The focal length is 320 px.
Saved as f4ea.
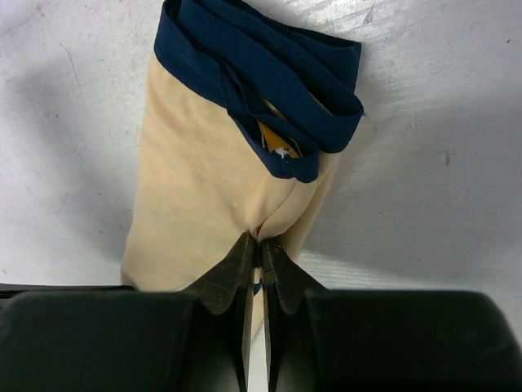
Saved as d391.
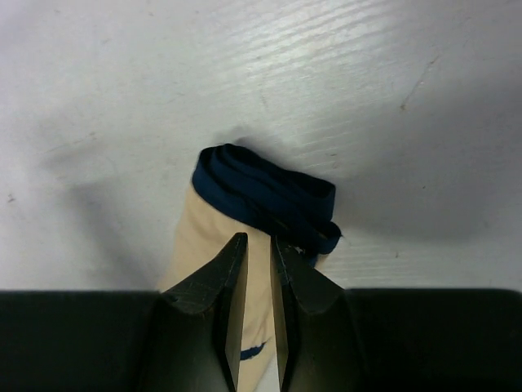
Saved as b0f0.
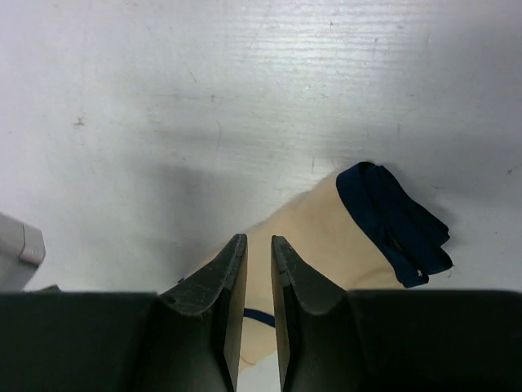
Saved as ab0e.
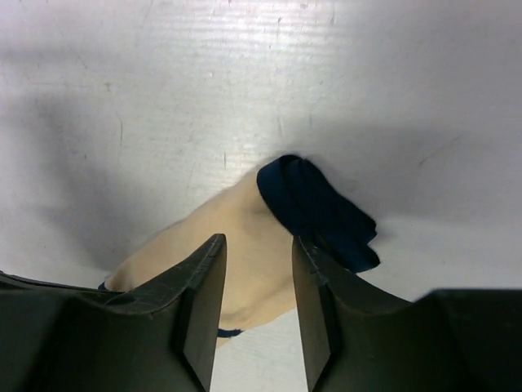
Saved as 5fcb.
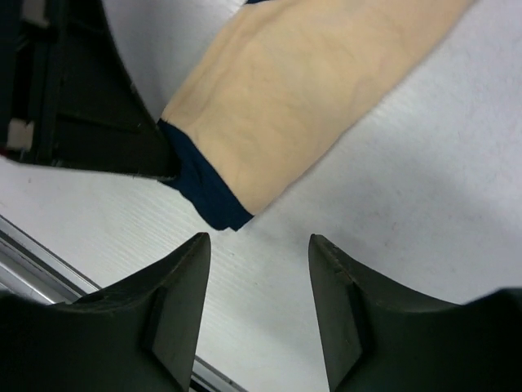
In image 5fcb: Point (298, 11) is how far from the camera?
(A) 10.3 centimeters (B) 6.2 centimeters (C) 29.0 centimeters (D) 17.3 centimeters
D
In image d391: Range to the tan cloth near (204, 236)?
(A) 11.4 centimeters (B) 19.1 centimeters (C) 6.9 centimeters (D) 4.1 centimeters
B
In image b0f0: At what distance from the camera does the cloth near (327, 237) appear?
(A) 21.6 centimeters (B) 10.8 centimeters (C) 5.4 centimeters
A
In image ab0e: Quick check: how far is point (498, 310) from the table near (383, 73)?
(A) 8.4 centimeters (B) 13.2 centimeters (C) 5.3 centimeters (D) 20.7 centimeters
B
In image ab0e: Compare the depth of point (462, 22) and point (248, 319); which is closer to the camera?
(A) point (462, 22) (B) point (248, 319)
A
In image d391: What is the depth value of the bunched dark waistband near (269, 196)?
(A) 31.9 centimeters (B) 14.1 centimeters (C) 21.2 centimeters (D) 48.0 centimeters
B
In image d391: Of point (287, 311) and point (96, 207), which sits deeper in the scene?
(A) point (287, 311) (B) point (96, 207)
B
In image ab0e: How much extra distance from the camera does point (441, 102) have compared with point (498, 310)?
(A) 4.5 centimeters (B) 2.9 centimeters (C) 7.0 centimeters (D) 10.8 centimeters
D
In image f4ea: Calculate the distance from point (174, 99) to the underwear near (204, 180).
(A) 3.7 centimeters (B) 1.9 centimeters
A
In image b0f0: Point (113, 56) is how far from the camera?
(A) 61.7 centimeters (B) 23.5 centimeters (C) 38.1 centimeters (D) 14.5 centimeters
B
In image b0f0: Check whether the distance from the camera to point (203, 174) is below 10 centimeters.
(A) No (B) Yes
A
